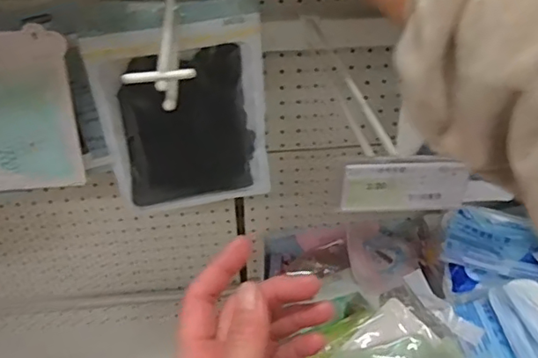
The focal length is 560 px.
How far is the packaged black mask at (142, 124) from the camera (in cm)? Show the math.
Edge pixels: (155, 27), (178, 208)
Physical size: about 20.2 cm
Size in pixels = sqrt((178 - 155)^2 + (208 - 27)^2) = 182 px
Depth = focal length * physical size / size in pixels = 560 * 20.2 / 182 = 62.2 cm
